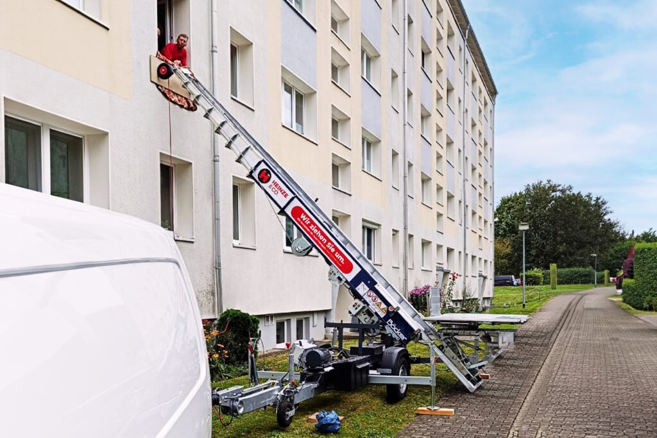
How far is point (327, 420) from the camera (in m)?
7.24
